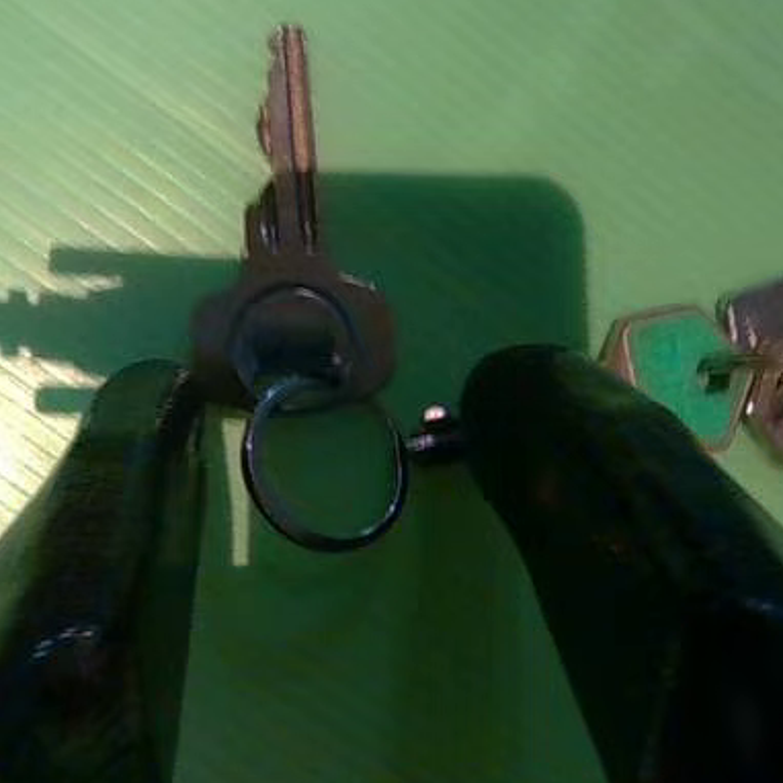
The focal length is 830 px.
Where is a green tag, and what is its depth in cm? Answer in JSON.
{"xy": [658, 347], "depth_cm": 11.4}
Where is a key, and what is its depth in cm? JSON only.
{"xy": [298, 316], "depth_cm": 11.7}
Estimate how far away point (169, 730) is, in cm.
7.2
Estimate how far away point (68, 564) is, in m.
0.064
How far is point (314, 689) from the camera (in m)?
0.103
